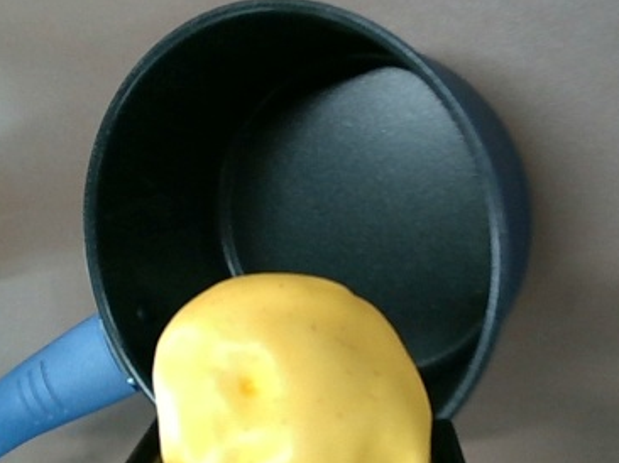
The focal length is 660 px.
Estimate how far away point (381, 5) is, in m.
0.29
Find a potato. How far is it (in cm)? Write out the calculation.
Pixel: (295, 440)
Opposite edges: (161, 455), (431, 437)
Size in pixels = sqrt((431 - 161)^2 + (455 - 437)^2) = 271 px
Real size ≈ 5.7 cm
Depth = focal length * real size / size in pixels = 660 * 5.7 / 271 = 13.9 cm
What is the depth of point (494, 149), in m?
0.22
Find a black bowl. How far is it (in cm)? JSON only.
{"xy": [312, 201], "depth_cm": 31.3}
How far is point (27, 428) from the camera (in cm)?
28.2
